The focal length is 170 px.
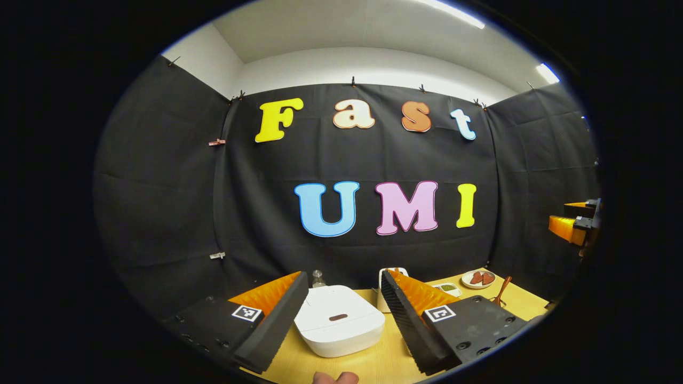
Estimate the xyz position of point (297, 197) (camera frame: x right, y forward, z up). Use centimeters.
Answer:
(-23.3, 84.9, 0.0)

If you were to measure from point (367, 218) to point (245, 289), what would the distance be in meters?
0.898

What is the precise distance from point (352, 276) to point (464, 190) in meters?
0.819

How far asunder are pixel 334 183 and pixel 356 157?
7.44 inches

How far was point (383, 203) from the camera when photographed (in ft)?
2.776

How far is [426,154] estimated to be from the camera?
83.7cm

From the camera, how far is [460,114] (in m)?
0.787

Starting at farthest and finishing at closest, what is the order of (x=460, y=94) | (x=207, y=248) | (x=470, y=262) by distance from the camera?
(x=460, y=94)
(x=470, y=262)
(x=207, y=248)

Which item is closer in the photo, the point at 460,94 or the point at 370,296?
the point at 370,296

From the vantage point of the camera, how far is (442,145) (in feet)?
2.683

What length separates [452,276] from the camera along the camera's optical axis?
0.747 m

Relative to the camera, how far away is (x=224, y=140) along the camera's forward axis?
2.724 ft

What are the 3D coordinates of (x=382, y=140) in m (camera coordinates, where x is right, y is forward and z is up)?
(0.218, 0.868, 0.351)

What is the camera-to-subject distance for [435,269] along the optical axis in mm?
766

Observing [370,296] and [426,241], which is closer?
[370,296]

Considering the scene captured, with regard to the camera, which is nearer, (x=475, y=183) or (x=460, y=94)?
(x=475, y=183)

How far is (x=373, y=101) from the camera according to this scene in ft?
2.884

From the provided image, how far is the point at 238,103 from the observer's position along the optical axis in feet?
2.779

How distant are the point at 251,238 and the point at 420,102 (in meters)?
1.392

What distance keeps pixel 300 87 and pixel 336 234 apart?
1.056 metres

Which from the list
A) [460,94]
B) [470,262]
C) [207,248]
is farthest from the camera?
[460,94]

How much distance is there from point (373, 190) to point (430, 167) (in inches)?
13.84

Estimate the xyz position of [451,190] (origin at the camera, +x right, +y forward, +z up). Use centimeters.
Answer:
(58.6, 79.0, 4.3)
